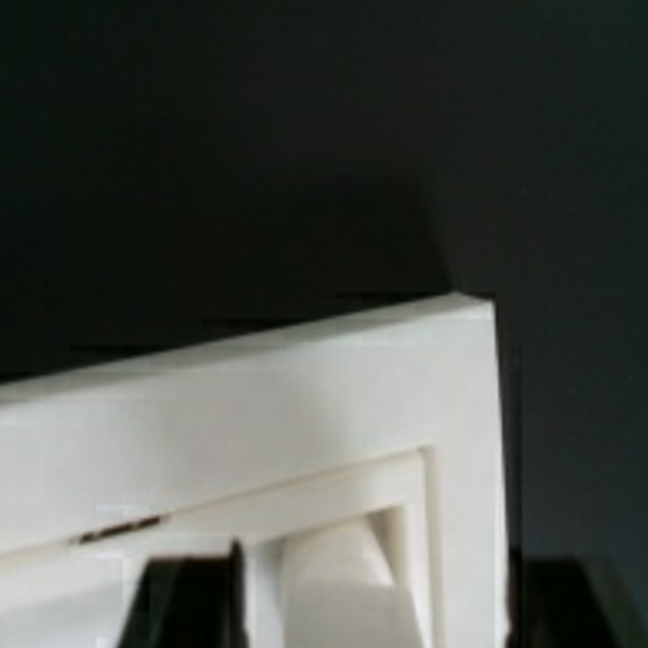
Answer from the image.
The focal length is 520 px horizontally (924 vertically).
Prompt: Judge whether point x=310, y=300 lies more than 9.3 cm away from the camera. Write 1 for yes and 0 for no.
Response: 1

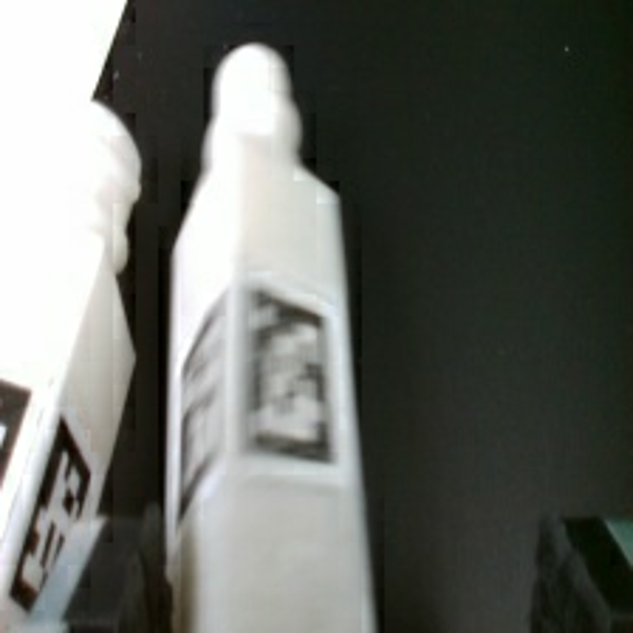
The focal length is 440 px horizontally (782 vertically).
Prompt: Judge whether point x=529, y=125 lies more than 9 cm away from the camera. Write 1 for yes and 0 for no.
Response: 1

